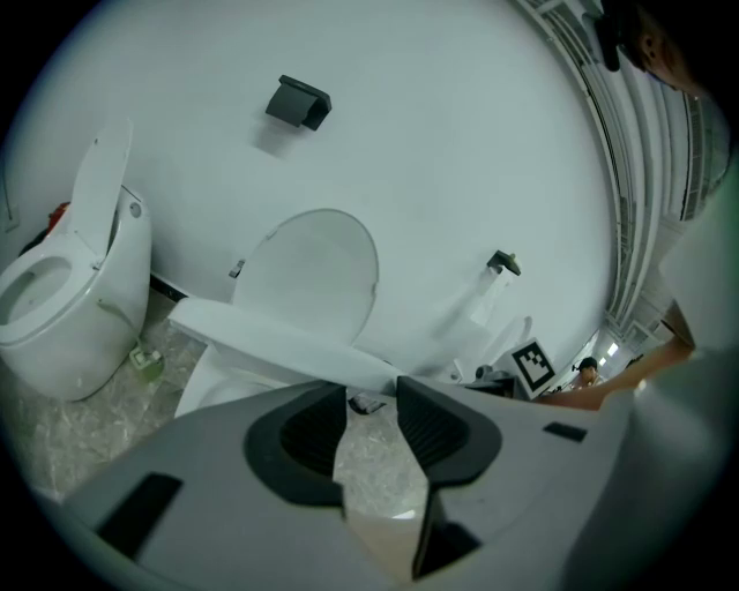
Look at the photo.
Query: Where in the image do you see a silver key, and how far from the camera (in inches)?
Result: silver key not visible
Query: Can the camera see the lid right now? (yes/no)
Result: yes
